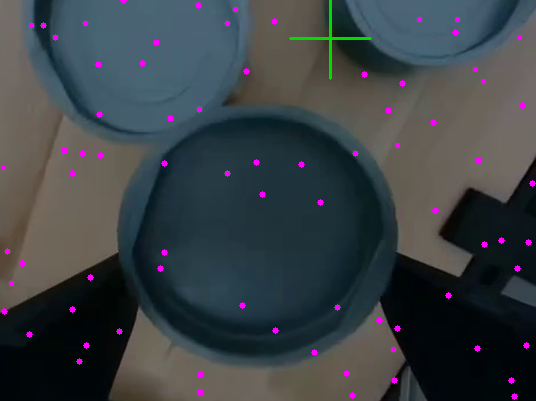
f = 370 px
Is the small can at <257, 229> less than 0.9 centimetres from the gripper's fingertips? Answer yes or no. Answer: no
